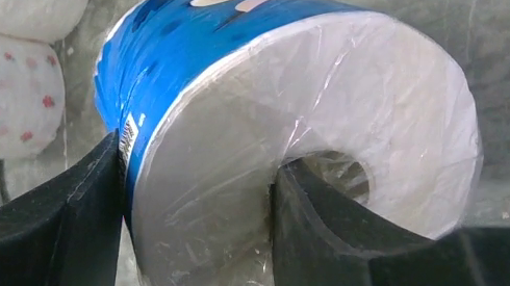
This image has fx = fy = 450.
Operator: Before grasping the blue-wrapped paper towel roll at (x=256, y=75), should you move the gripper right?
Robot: Yes
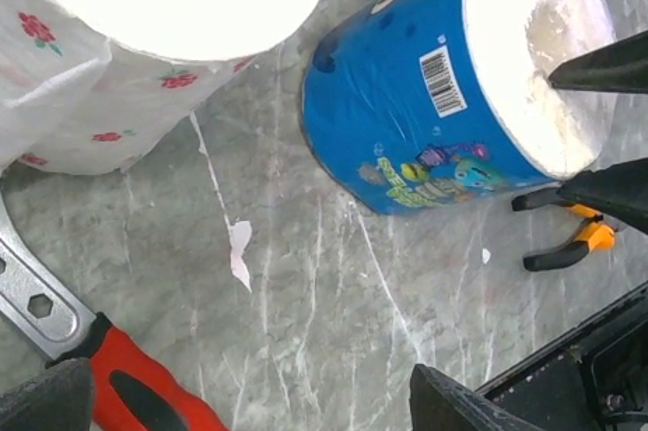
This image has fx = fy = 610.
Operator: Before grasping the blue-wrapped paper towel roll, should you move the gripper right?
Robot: Yes
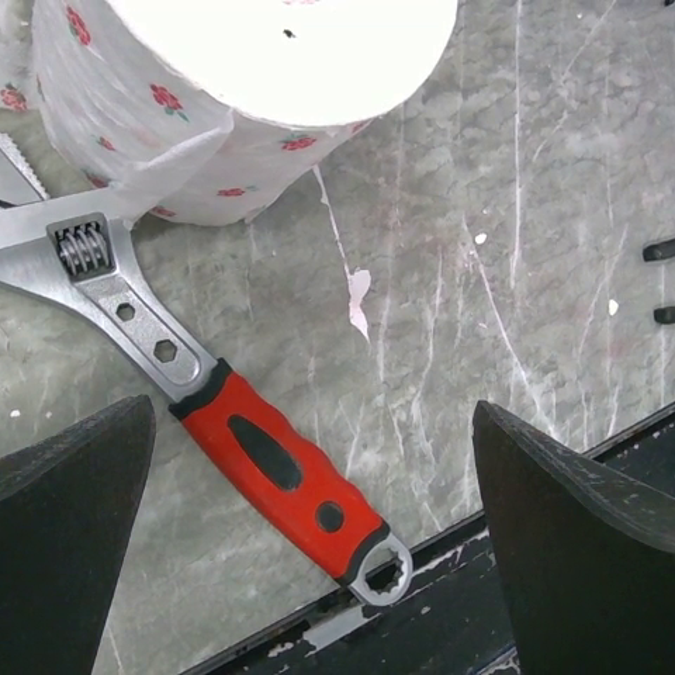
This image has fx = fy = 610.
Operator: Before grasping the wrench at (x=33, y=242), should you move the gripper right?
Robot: No
